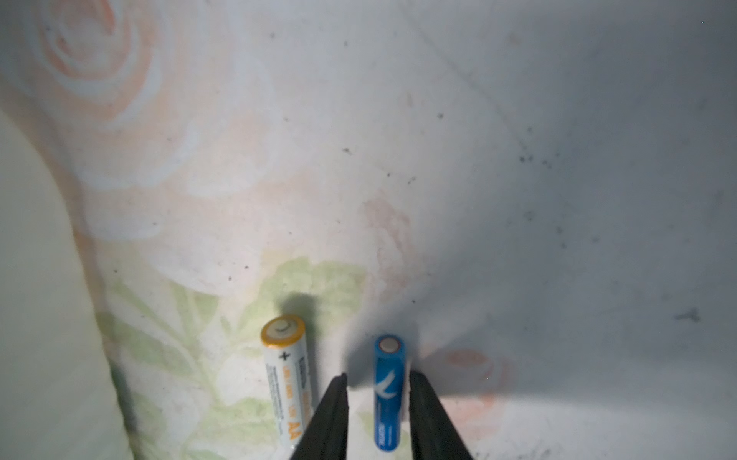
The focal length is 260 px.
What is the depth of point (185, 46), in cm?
6.8
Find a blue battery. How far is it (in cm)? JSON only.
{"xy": [387, 398], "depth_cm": 8.6}
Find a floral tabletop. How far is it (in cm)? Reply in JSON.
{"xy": [518, 199], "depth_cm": 6.9}
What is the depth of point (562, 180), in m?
0.07
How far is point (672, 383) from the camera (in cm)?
8.0
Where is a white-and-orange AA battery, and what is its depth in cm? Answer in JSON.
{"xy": [288, 378], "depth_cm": 8.8}
